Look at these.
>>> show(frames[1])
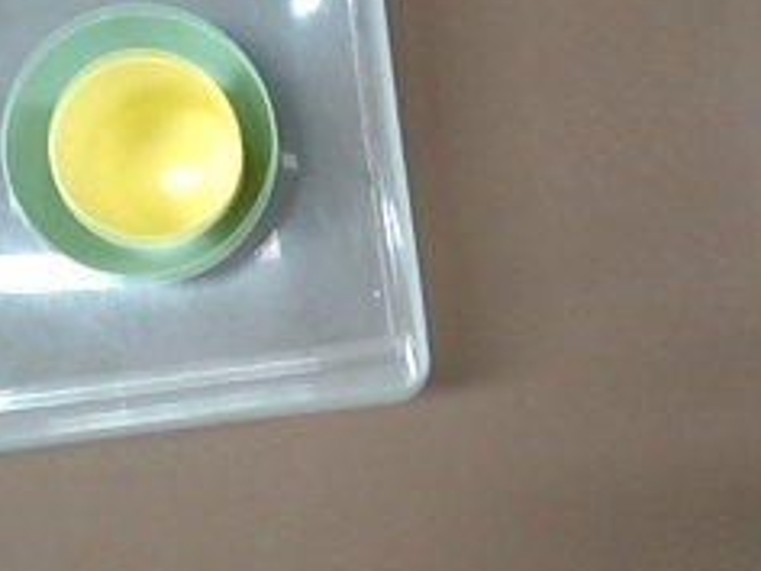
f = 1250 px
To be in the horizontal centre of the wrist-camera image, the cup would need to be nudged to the right.
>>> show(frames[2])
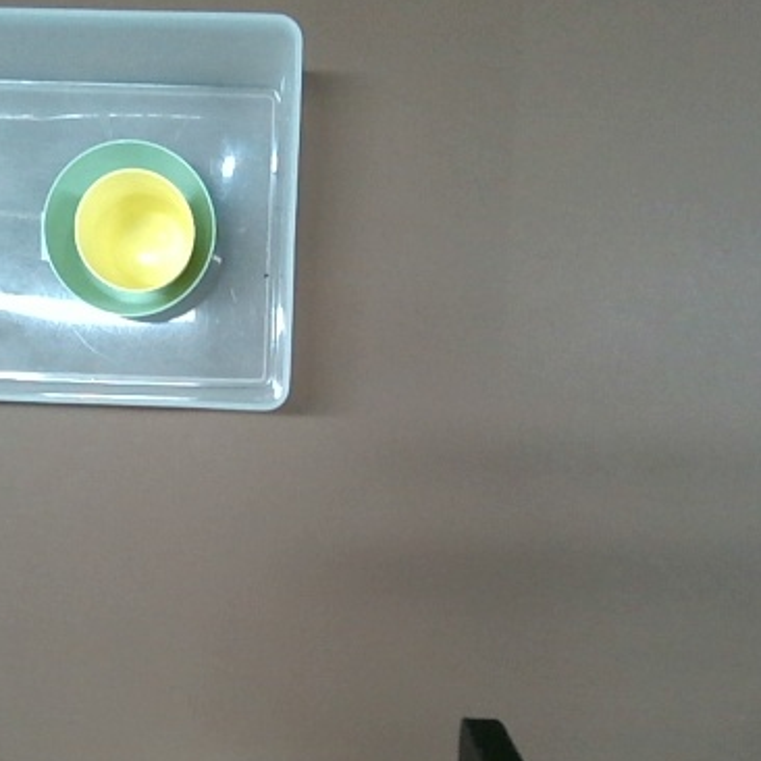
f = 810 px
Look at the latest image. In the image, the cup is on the left.
